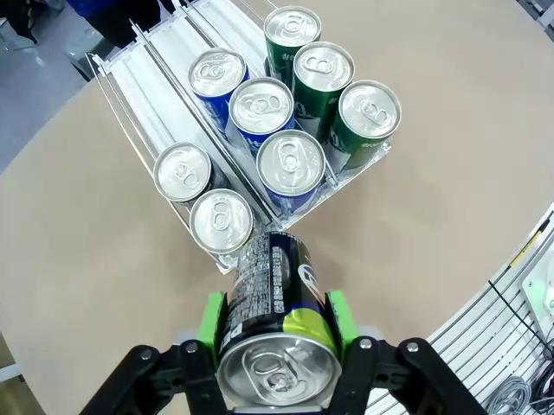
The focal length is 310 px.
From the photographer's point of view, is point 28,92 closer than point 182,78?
No

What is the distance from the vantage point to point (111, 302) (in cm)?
36.7

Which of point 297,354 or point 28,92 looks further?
point 28,92

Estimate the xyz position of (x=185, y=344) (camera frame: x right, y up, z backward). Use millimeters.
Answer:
(-34, -49, -103)

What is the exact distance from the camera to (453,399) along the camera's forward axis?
0.072 meters

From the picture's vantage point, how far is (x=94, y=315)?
0.366m

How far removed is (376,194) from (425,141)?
0.336 ft

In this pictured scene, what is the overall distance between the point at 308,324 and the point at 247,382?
34mm

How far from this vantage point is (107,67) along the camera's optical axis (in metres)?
0.401

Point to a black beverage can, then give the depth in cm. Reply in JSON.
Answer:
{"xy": [274, 297], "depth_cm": 12.7}

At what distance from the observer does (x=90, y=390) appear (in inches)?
13.84

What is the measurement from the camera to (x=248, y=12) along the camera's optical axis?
0.407m

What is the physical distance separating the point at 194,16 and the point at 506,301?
74.3 centimetres

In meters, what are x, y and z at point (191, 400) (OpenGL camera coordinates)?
(-0.026, -0.056, -0.078)

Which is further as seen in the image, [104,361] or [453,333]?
[453,333]

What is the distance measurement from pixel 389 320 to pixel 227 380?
29.3 cm

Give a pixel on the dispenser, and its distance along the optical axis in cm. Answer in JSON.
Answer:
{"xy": [160, 95], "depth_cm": 39.2}

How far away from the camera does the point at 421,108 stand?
1.237 ft

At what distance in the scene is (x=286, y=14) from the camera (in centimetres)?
24.8
